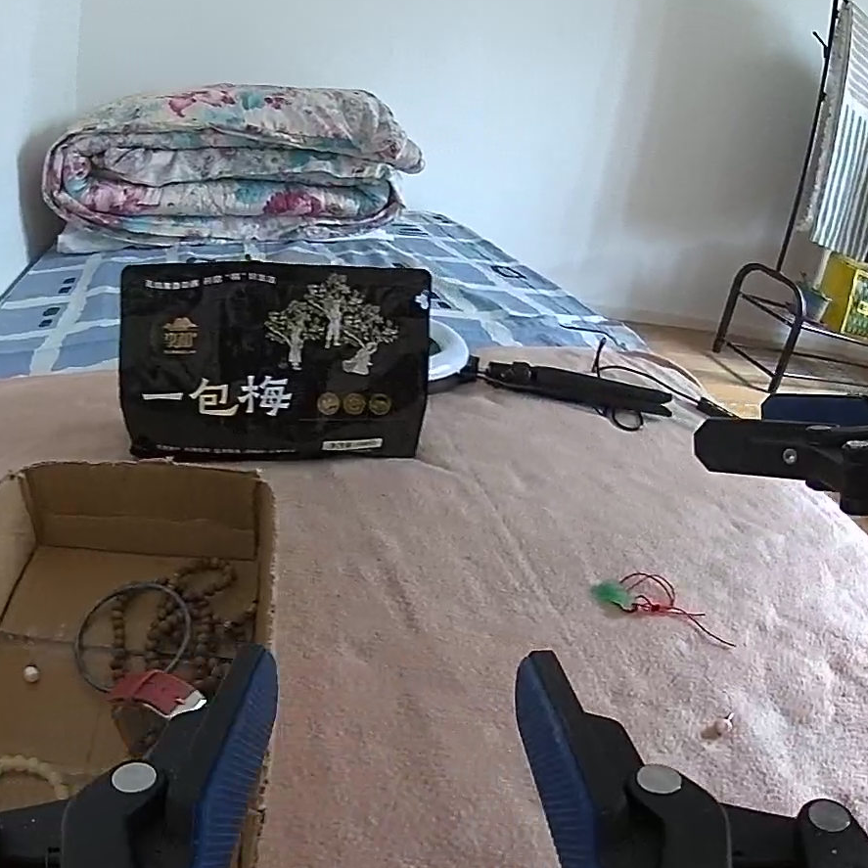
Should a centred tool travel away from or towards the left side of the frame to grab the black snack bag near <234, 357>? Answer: towards
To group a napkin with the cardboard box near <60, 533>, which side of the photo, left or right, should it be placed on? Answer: left
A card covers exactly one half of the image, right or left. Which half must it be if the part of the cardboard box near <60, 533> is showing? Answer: right
